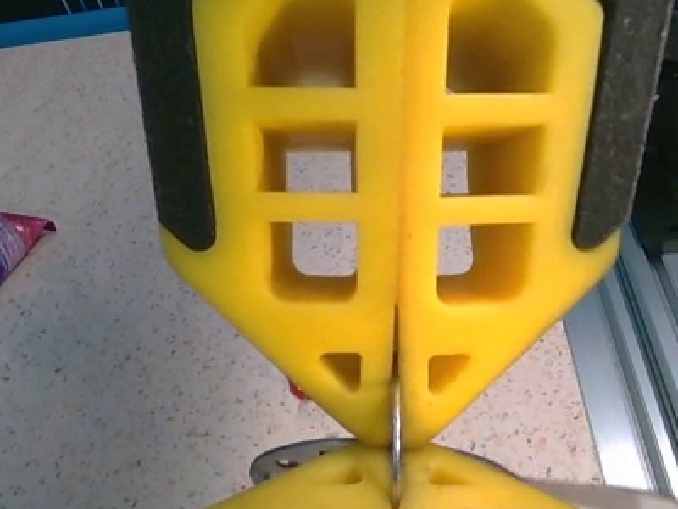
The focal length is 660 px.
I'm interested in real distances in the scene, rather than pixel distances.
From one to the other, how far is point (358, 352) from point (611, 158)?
35mm

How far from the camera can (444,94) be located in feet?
0.21

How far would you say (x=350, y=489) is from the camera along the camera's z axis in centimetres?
7.7

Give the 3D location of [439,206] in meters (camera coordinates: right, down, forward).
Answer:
(0.011, -0.005, 0.070)

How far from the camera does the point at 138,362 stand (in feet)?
1.27

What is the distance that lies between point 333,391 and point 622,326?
12.11 inches

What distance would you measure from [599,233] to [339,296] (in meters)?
0.03

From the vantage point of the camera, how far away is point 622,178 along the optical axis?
0.224 ft

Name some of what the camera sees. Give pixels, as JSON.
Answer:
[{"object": "keyring", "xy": [395, 426]}]

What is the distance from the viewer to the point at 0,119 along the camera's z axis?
589 millimetres

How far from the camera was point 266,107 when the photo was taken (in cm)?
6.6

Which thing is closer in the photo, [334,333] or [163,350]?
[334,333]

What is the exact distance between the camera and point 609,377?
32.7 cm

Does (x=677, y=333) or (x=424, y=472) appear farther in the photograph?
(x=677, y=333)

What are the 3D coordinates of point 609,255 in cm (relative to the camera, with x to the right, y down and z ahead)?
(3.1, 0.0, 7.2)

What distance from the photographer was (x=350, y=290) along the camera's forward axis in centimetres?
7.6

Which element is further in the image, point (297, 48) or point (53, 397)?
point (53, 397)

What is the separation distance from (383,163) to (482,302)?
21 mm
